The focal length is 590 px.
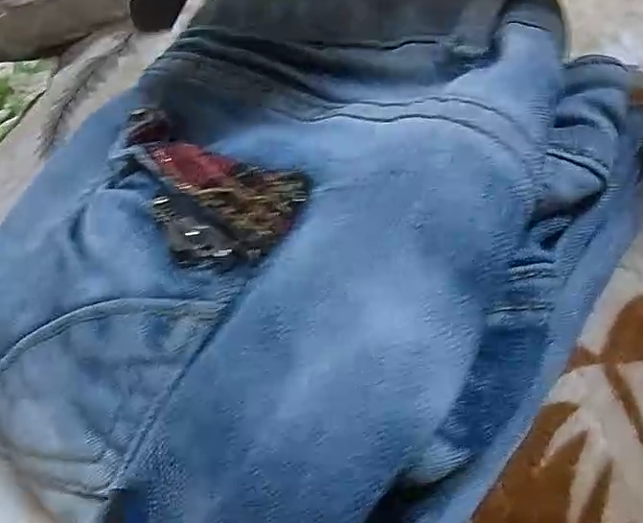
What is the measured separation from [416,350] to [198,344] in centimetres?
4.5

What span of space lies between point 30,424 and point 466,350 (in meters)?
0.109

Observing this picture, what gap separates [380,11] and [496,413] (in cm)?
13.3

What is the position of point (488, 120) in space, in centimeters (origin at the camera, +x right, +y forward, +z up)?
(4.2, 14.1, 3.6)

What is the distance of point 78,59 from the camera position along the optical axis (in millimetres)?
499

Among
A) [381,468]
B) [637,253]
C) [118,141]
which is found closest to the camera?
[381,468]

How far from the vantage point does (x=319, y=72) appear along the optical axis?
189mm

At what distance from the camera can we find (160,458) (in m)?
0.114

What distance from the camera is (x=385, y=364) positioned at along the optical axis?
4.17 inches

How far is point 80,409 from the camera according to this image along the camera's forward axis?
0.128m

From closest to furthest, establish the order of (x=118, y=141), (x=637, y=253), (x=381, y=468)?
(x=381, y=468)
(x=637, y=253)
(x=118, y=141)

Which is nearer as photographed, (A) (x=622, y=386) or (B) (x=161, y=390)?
(B) (x=161, y=390)

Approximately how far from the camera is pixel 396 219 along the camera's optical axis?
123mm

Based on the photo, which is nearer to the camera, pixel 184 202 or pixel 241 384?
pixel 241 384

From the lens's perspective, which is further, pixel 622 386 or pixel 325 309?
pixel 622 386

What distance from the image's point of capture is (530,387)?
14.3 cm

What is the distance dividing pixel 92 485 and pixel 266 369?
0.180 feet

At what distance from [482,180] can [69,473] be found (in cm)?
12.0

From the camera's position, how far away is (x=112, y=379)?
0.126 metres

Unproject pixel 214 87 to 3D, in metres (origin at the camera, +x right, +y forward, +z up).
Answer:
(-0.036, 0.199, 0.062)

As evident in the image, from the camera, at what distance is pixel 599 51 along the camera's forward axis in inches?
9.93

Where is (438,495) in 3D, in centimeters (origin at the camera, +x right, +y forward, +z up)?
(2.9, 12.8, -5.4)

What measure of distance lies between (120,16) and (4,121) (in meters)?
0.146
